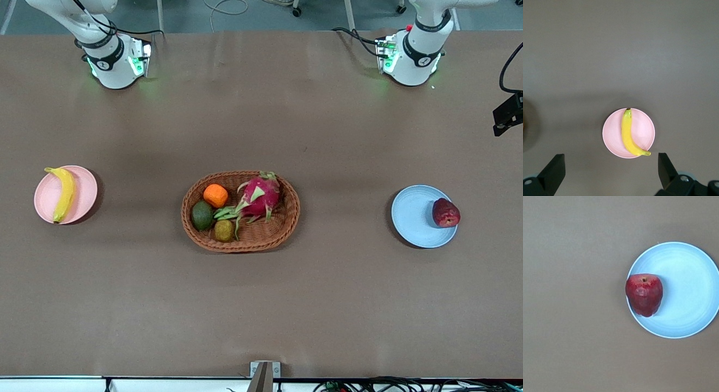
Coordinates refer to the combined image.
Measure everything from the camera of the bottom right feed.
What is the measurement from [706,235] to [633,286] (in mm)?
183

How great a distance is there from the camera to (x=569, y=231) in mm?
638

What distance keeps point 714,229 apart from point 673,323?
212 millimetres

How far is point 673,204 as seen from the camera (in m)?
0.584

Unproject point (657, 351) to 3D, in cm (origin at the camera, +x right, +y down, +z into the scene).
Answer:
(8.1, 12.9, 62.5)

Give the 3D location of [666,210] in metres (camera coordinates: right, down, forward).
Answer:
(0.093, -0.169, 0.589)

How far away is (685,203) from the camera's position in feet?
1.900

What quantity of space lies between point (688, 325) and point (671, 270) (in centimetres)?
12.2

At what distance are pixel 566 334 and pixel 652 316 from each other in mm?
202

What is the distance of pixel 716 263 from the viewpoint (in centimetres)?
57.7

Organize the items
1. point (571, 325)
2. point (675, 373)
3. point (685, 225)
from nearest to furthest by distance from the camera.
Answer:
point (685, 225)
point (675, 373)
point (571, 325)

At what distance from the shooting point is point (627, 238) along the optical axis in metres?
0.613

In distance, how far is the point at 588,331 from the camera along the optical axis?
0.655m

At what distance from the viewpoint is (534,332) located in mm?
683

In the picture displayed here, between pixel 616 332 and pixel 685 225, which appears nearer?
pixel 685 225

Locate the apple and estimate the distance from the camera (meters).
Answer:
(645, 293), 0.549 meters

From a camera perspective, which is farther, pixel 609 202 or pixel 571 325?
pixel 571 325

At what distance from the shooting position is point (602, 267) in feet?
2.074
